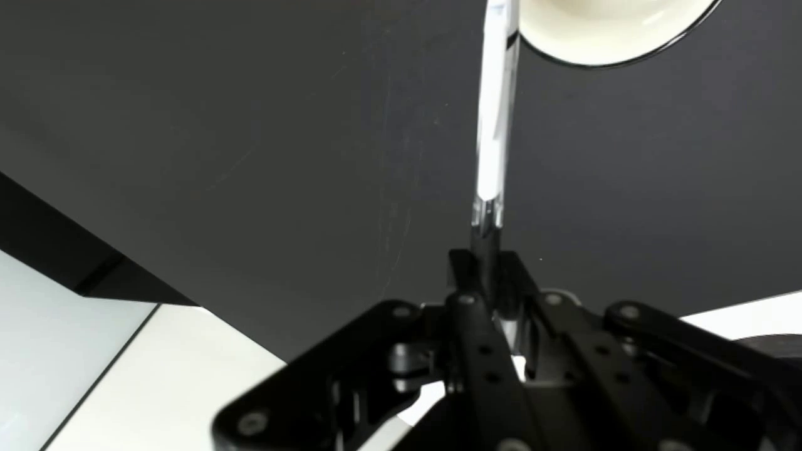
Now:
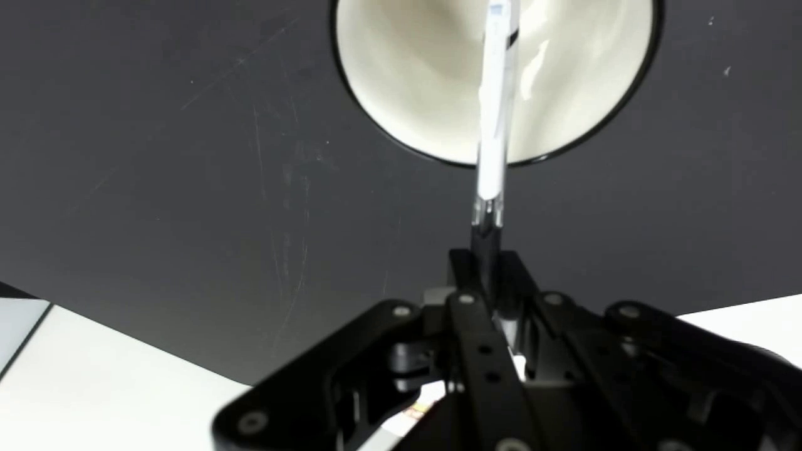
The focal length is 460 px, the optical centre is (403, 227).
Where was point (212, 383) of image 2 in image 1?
hidden
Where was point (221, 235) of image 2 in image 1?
[336, 207]
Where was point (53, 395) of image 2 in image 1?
[143, 395]
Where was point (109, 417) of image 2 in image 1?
[187, 422]
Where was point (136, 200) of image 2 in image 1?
[271, 170]
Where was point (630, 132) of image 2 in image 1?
[725, 84]
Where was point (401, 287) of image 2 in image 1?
hidden
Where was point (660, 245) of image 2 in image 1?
[757, 210]
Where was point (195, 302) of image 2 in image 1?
[296, 284]
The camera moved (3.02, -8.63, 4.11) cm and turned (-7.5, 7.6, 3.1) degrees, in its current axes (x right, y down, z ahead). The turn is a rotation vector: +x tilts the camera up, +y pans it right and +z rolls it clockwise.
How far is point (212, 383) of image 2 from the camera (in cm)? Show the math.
Match in image 1: hidden, so can't triangulate
Depth ≈ 131.7 cm
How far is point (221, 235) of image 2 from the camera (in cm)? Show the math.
Match in image 1: (336, 207)
Lens distortion: small
Without the rotation = (336, 207) rotated by (7.5, -7.6, -3.1) degrees = (268, 150)
Parallax in y = 150 - 235 = -85 px
Pixels from centre = 150 - 227 = -77 px
Depth = (focal length · move down - pixels from centre · move ahead) / parallax = (460 · (-8.63) - (-77) · 4.11) / (-85) = (-3969.8 - (-316.47)) / (-85) = -3653.33 / (-85) = 43.0 cm
